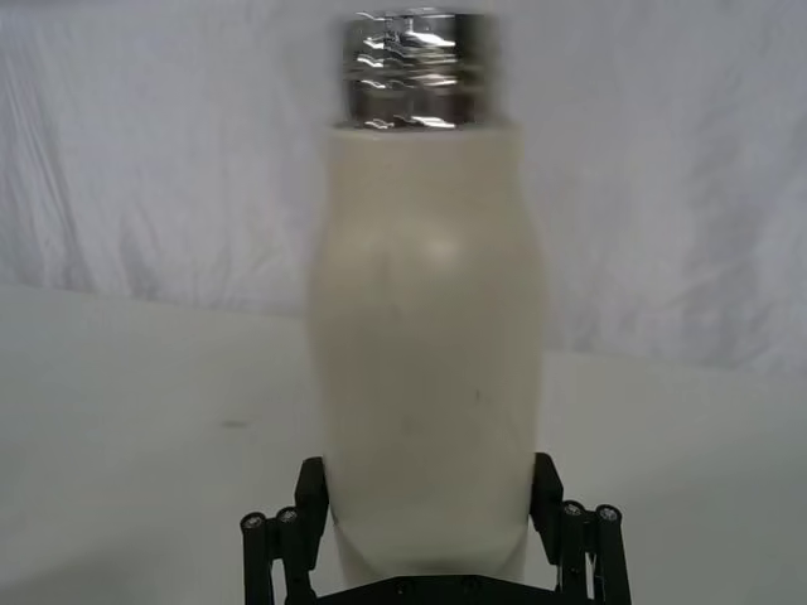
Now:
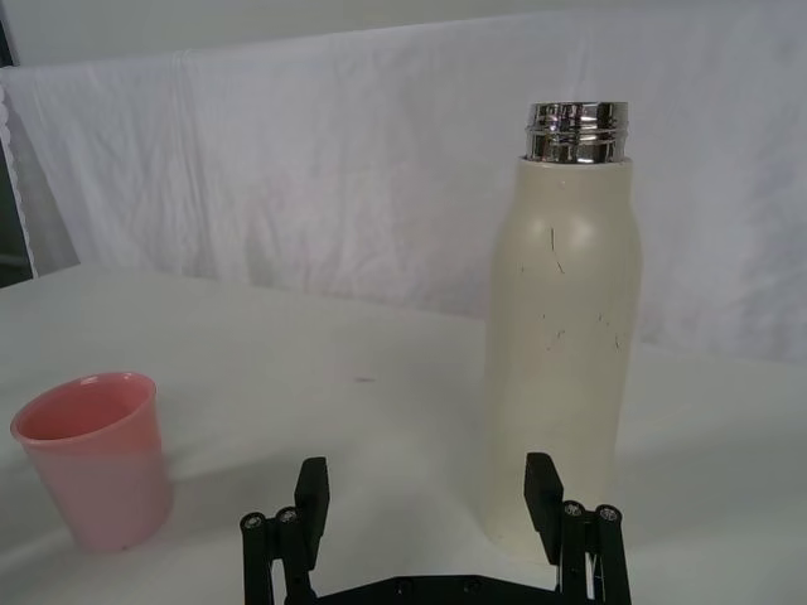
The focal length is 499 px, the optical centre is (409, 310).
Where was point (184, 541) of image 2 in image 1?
out of view
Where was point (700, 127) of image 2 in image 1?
[633, 96]
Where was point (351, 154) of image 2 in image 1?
[231, 135]
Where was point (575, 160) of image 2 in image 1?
[421, 124]
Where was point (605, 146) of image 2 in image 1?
[471, 98]
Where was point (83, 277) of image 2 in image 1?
out of view
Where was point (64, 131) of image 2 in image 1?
out of view
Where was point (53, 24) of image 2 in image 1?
out of view
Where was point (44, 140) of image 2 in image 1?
out of view
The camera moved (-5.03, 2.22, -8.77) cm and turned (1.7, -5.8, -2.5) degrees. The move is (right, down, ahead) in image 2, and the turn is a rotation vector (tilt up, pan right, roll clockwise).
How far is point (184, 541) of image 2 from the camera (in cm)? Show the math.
Same point in image 1: out of view, so can't triangulate
Estimated depth ~ 28.5 cm
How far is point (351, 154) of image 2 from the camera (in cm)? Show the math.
Same point in image 1: (231, 135)
Lens distortion: small
Corrected for the turn = (231, 135) rotated by (-1.7, 5.8, 2.5) degrees = (295, 150)
Shift in x = 295 - 351 = -56 px
Pixels from centre = 295 - 409 = -114 px
Depth = (focal length * move right - pixels from centre * move ahead) / shift = (499 * (-5.03) - (-114) * (-8.77)) / (-56) = (-2509.97 - 999.78) / (-56) = -3509.75 / (-56) = 62.7 cm
